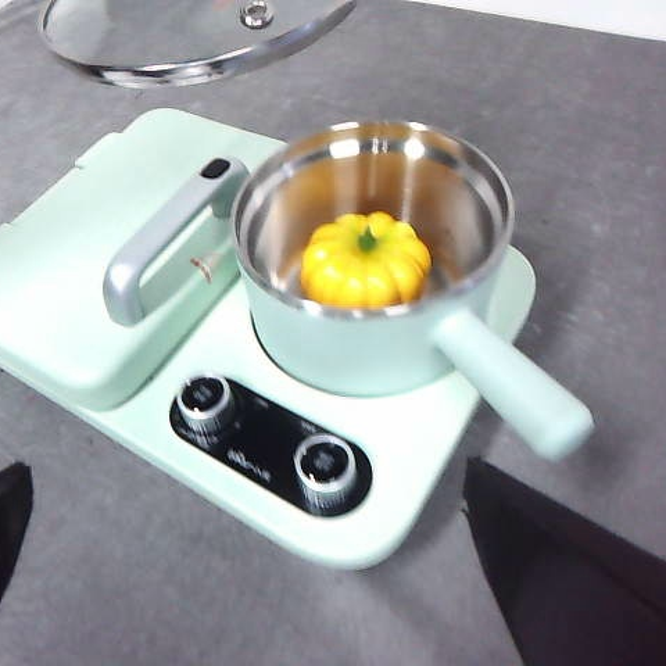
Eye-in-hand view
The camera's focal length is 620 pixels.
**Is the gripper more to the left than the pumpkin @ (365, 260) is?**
yes

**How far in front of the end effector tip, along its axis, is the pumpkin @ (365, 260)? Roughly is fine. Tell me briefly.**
Depth-wise, along the approach, the pumpkin @ (365, 260) lies in front of the fingers by 0.26 m.

